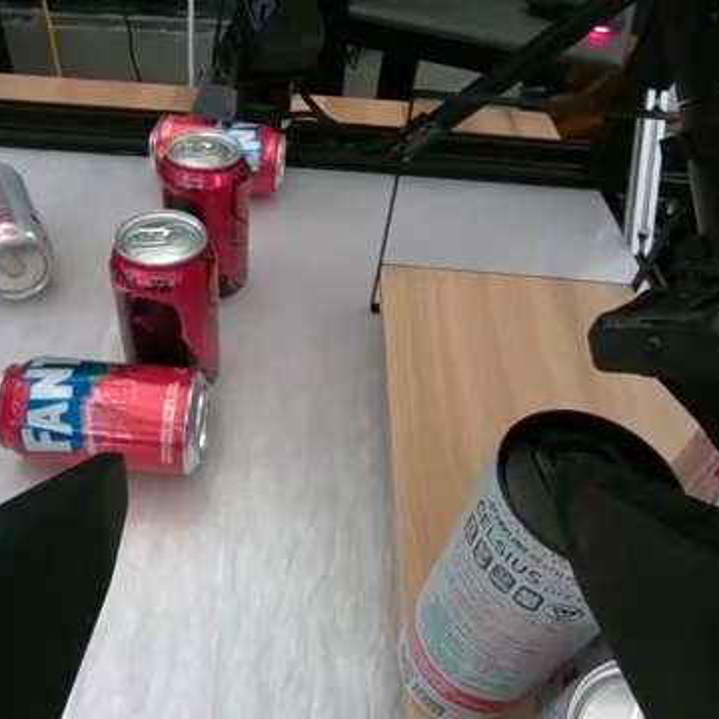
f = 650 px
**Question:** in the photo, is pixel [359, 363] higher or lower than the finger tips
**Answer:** Higher.

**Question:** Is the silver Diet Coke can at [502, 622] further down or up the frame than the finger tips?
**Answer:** Down.

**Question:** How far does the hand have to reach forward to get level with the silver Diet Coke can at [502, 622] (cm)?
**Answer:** Roughly 7.0 centimeters.

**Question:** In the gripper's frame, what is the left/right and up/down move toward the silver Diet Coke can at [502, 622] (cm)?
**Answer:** 6.3 centimeters right and 9.3 centimeters down.

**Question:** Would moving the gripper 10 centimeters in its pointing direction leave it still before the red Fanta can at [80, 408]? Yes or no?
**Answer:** Yes.

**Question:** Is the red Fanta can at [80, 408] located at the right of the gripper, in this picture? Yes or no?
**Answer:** No.

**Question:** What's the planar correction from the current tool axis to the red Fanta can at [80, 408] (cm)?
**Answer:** 12.3 centimeters left and 9.5 centimeters down.

